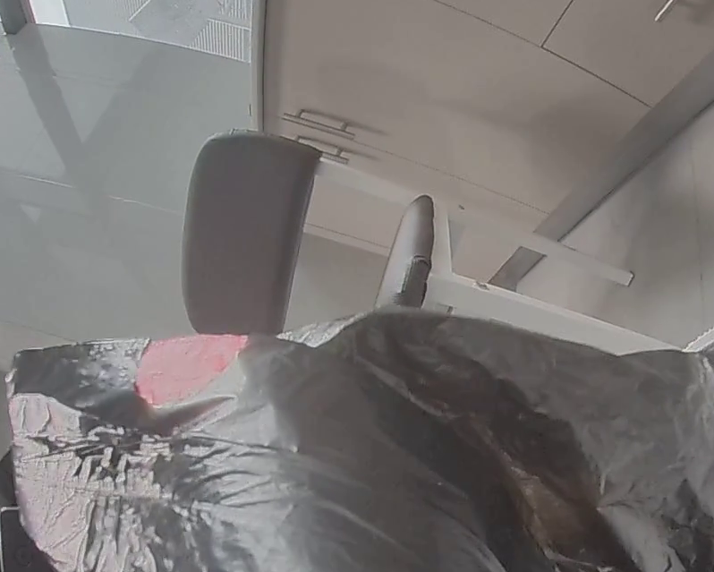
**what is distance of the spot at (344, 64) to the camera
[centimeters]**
Approx. 85.0 cm

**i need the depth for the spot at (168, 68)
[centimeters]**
Approx. 154.3 cm

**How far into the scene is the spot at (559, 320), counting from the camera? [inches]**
Approx. 17.3 in

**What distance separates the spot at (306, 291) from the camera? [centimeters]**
Approx. 137.6 cm

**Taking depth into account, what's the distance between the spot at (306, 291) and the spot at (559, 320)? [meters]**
Approx. 0.998 m

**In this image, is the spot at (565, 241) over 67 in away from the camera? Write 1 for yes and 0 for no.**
0

